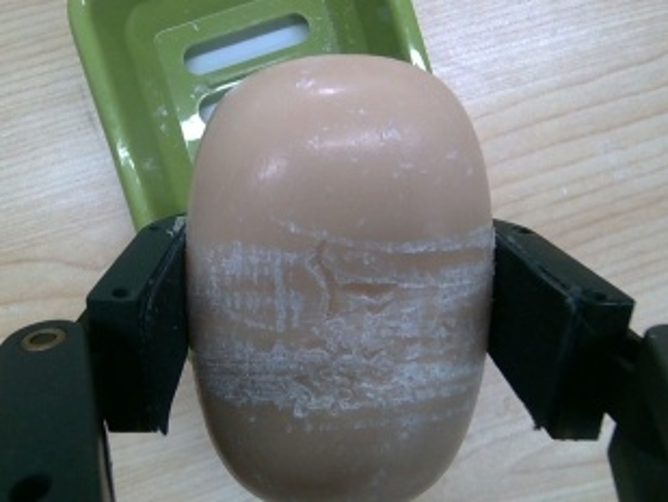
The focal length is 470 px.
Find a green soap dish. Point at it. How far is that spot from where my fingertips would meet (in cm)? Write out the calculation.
Where the fingertips would meet: at (328, 269), depth ≈ 11.2 cm
Green soap dish: at (176, 40), depth ≈ 15.8 cm
Forward = object depth - fingertip depth = 15.8 - 11.2 = 4.6 cm
Right of the fingertips ≈ -4.7 cm
Down from the fingertips ≈ -7.5 cm
Distance = √(forward² + right² + down²) = √(4.6² + (-4.7)² + (-7.5)²) = 10.0 cm
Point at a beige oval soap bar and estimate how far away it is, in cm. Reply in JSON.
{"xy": [340, 223], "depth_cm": 7.2}
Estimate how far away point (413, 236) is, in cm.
7.3
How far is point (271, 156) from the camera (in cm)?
7.2
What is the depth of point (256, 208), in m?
0.073
